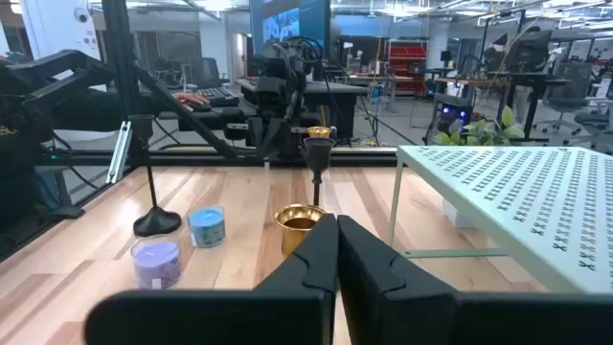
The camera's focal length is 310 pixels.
Prompt: From the wrist camera's view, which side of the purple candle at (x=156, y=254) faces away from the gripper: left or right? Answer in JSON.
Response: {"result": "left"}

Prompt: To put the purple candle at (x=156, y=254) at the image centre by turning the camera, should the camera turn right or left? Answer in JSON.
Response: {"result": "left"}

